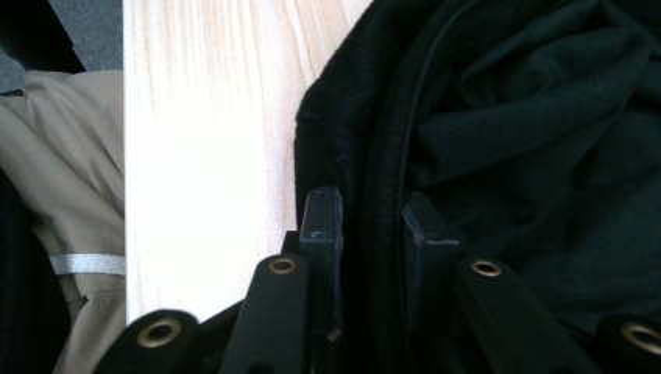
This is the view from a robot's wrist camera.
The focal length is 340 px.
**Question:** Find the depth of the spot at pixel (209, 119). Give it in cm.
**Answer:** Depth: 15.2 centimeters.

**Question:** what is distance of the spot at pixel (459, 84) to the camera
Give it in cm.
**Answer:** 14.9 centimeters or so.

**Question:** Okay, how far behind the spot at pixel (496, 236) does the spot at pixel (279, 95) sit (cm)?
**Answer:** 2.1 centimeters.

**Question:** The spot at pixel (141, 292): less than 7 centimeters from camera?
**Answer:** No

**Question:** Where along the depth axis is the spot at pixel (222, 123), counting from the camera (cm)?
**Answer:** Maybe 15.2 centimeters.

**Question:** Let me know whether the spot at pixel (187, 59) is farther from the camera than 10 centimeters.
**Answer:** Yes

**Question:** Judging from the image, how far is the spot at pixel (459, 84) from the spot at pixel (141, 292) (cm)?
**Answer:** The distance is about 15.6 centimeters.

